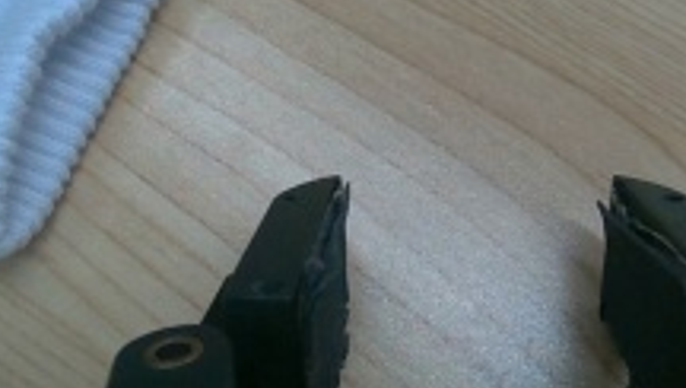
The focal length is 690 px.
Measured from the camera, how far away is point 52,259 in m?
0.12

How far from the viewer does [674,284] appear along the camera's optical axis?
0.235 feet

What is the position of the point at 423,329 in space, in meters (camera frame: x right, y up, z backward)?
(0.013, -0.022, -0.109)

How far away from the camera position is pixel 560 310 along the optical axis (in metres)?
0.11

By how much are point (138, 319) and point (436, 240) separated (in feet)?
0.17

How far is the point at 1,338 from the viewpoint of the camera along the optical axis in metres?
0.12

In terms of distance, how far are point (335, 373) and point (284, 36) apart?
7.2 cm

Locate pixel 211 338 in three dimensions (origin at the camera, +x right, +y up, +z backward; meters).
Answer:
(-0.013, -0.014, -0.070)

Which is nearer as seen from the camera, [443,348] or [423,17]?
[443,348]

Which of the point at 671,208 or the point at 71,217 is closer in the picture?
the point at 671,208

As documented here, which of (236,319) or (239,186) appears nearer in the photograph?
(236,319)

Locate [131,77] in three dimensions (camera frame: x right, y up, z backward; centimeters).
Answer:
(-3.9, 2.2, -13.3)

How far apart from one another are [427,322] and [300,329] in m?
0.04

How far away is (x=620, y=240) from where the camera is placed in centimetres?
8.4

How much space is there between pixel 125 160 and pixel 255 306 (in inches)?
2.59

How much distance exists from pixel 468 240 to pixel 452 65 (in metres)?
0.03

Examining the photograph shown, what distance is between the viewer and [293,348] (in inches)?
2.79

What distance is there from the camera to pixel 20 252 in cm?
12.2

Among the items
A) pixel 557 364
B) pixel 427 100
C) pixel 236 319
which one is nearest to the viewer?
pixel 236 319

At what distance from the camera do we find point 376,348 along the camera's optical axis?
109mm

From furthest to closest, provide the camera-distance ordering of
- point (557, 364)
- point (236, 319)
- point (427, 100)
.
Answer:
point (427, 100) > point (557, 364) > point (236, 319)

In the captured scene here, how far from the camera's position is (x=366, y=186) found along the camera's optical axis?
120 mm
